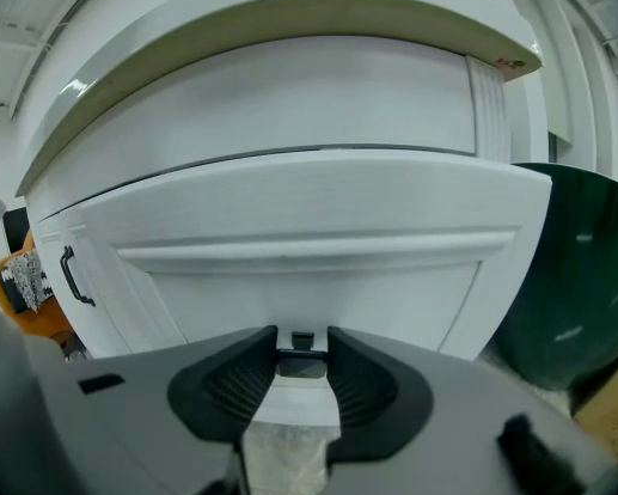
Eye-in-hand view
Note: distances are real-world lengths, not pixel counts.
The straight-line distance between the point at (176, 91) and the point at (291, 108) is 10.5 centimeters.
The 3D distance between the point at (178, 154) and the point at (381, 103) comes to 16.8 centimeters.
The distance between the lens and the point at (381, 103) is 10.5 centimeters.
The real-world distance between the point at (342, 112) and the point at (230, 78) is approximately 9.2 centimeters.
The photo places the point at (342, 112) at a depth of 11.0 centimeters.
